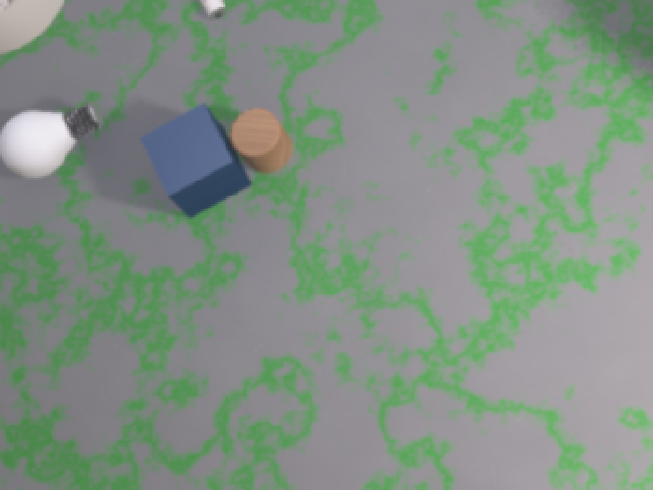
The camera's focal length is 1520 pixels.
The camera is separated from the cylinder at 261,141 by 80.1 centimeters.
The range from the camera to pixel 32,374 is 82.5 centimeters.
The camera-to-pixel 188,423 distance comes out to 79.7 centimeters.
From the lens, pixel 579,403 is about 75.4 centimeters away.
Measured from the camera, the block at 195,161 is 79.7 centimeters away.
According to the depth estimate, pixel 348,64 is 83.5 centimeters from the camera.
